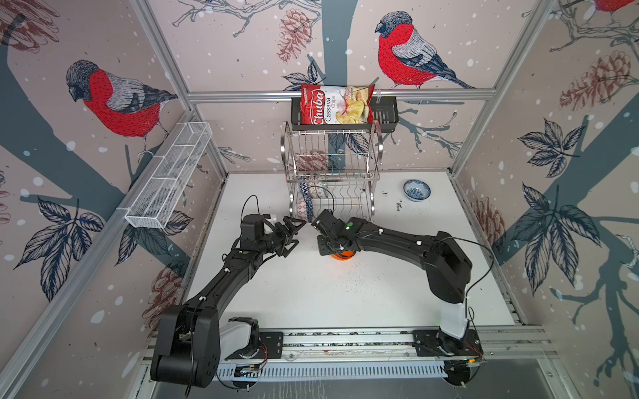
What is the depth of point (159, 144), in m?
0.829
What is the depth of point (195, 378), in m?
0.397
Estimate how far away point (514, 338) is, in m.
0.765
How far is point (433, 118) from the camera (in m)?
1.086
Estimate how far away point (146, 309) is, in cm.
75.1
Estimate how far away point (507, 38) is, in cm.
83.7
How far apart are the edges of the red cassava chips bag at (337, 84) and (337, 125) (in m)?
0.146
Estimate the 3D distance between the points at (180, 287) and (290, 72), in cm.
91.6
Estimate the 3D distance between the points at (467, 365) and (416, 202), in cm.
59.8
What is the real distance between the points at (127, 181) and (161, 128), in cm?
24.2
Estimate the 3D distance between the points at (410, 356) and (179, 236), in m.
0.905
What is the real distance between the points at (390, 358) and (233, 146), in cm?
107.3
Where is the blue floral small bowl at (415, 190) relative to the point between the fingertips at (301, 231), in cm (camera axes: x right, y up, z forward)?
51.0, 14.9, 29.6
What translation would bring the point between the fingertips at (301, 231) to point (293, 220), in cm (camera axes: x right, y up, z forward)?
-1.9, 4.6, -5.2
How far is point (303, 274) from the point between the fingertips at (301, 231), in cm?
17.5
